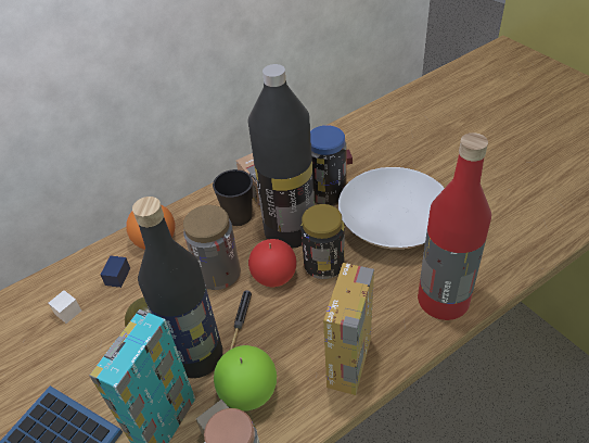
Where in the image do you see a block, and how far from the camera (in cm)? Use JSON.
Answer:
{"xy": [65, 306], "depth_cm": 88.8}

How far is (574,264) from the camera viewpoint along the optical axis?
155.5cm

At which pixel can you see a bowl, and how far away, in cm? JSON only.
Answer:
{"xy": [389, 206], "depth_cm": 102.4}

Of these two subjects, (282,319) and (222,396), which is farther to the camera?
(282,319)

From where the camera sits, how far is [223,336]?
87.1 cm

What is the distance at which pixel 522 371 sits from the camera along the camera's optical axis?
165.4 cm

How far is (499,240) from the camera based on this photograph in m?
0.962

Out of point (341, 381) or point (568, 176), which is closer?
point (341, 381)

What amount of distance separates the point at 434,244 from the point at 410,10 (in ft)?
3.166

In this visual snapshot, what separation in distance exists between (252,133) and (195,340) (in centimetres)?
29.3

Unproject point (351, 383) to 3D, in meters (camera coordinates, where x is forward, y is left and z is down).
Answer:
(0.774, -0.074, 0.210)

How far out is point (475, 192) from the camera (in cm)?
71.1

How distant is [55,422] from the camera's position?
77.5 cm

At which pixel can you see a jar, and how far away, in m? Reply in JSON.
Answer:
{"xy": [329, 163], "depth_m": 0.966}

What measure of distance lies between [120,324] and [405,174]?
530 mm

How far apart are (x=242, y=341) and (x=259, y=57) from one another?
2.348 feet

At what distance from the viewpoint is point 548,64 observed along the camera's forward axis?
129.6cm

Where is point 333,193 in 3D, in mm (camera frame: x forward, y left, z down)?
(1018, -67, -48)

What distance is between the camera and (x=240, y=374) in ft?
2.440

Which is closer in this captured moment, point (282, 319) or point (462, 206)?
point (462, 206)

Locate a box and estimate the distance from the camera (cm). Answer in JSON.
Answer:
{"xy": [144, 383], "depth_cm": 66.5}
